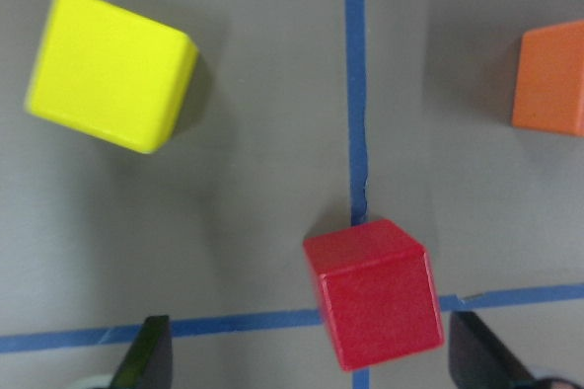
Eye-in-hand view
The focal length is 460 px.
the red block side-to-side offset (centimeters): 3 to the right
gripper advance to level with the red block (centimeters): 4
